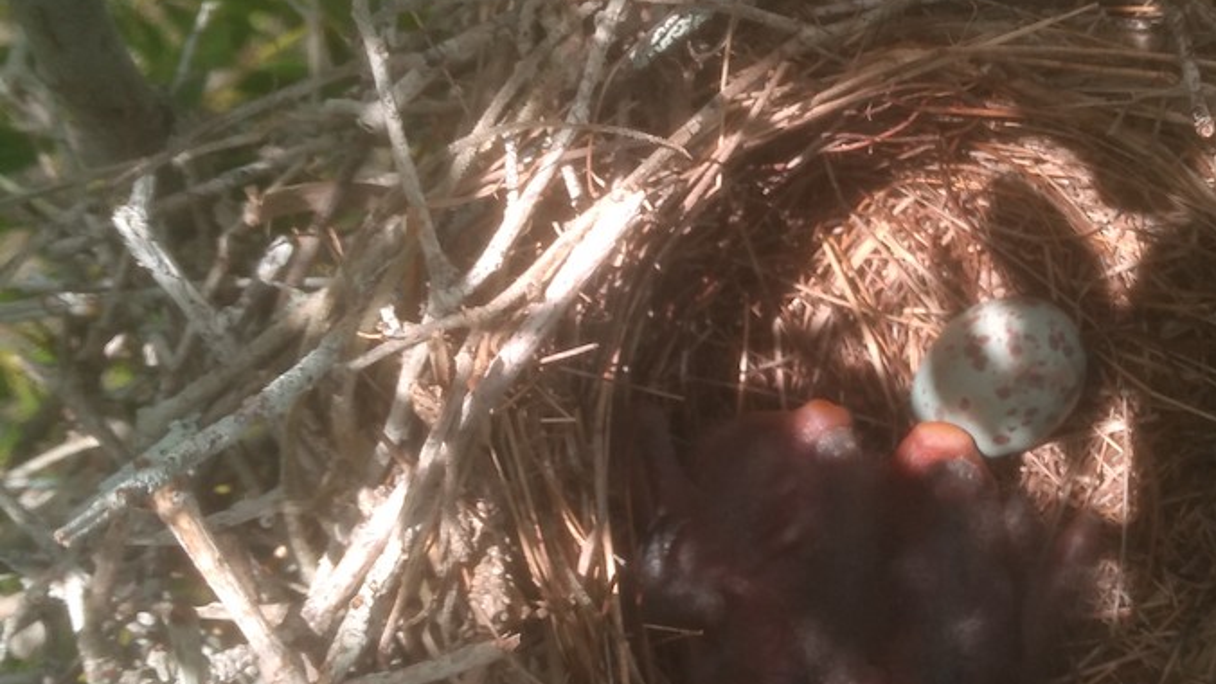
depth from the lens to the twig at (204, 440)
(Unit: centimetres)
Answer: 20.7 centimeters
